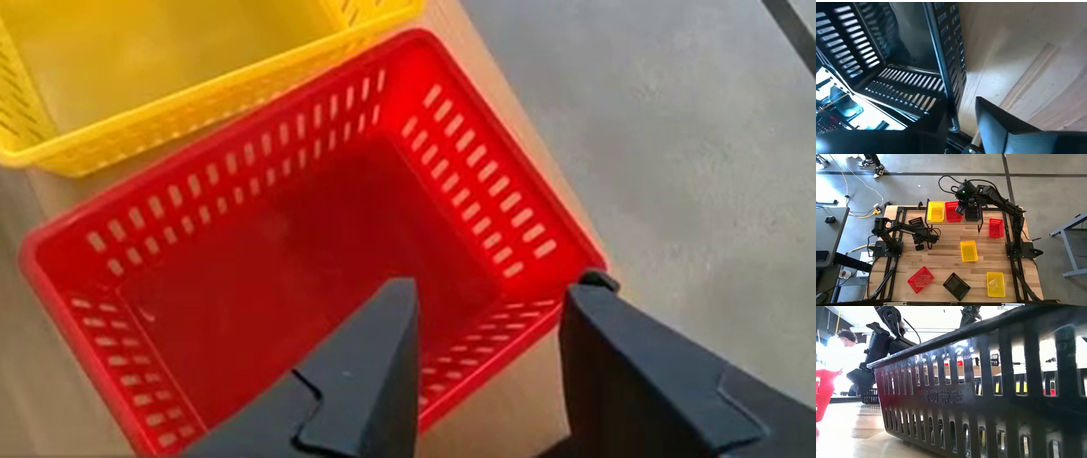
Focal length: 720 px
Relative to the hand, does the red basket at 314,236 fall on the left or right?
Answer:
Left!
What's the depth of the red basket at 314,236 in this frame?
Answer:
Around 29.0 cm.
